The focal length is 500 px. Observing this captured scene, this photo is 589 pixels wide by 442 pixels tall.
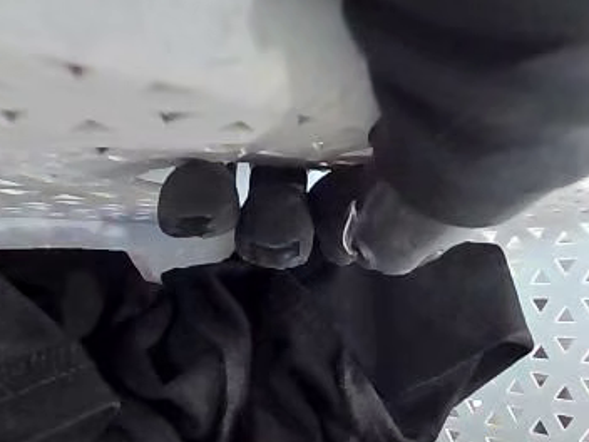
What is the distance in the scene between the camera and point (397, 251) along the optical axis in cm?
9.4

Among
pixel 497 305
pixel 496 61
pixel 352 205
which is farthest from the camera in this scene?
pixel 497 305

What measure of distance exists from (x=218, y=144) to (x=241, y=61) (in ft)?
0.097

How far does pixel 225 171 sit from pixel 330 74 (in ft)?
0.126

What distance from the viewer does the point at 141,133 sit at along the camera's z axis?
3.21 inches

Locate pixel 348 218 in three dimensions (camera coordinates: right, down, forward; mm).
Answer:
(11, 0, 109)

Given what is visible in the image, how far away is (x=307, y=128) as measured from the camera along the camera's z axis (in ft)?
0.279

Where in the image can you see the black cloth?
[42, 424]

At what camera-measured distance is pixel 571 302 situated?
187 mm

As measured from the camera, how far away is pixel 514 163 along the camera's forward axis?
0.063 metres

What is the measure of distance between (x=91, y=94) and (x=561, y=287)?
0.178m

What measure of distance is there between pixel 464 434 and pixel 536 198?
0.169m

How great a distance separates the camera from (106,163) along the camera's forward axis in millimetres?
100

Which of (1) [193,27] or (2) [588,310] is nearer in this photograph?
(1) [193,27]

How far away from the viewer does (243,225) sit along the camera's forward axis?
0.108 metres

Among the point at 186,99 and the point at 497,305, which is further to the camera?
the point at 497,305

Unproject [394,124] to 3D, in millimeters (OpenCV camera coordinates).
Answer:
(13, -12, 67)

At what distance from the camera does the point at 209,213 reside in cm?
9.9
